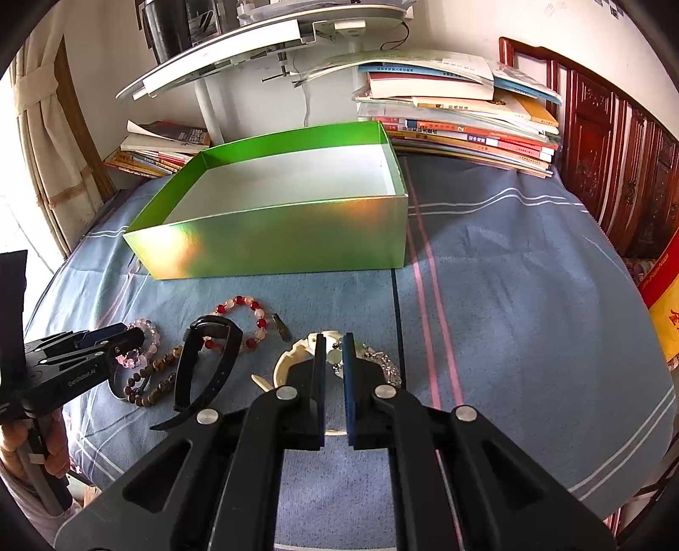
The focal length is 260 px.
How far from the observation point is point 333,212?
7.06 inches

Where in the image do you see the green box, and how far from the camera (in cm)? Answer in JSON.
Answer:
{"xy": [276, 242], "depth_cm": 20.3}

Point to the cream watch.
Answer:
[288, 365]

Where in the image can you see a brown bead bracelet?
[156, 377]

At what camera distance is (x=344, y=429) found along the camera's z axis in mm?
141

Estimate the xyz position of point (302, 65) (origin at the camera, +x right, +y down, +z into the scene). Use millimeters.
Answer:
(-71, -452, 425)

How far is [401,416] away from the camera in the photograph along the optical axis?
64 millimetres

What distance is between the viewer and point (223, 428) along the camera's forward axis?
0.207 ft

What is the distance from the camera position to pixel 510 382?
140mm

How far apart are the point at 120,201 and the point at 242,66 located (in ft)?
1.465

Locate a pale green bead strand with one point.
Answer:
[335, 356]

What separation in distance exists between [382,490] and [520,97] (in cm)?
50.6

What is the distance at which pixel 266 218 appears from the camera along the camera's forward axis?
185mm

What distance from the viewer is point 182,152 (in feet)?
1.500

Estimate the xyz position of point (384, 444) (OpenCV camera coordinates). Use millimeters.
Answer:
(14, 50, 64)

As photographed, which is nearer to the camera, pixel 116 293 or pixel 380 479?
pixel 380 479

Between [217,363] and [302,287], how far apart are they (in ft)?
0.316

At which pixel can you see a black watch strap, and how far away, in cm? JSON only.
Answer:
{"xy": [208, 365], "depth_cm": 18.1}

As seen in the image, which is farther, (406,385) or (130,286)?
(130,286)

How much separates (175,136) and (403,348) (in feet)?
2.069

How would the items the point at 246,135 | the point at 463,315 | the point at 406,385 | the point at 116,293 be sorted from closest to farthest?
the point at 406,385 < the point at 463,315 < the point at 116,293 < the point at 246,135

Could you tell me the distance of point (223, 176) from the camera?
0.360 metres
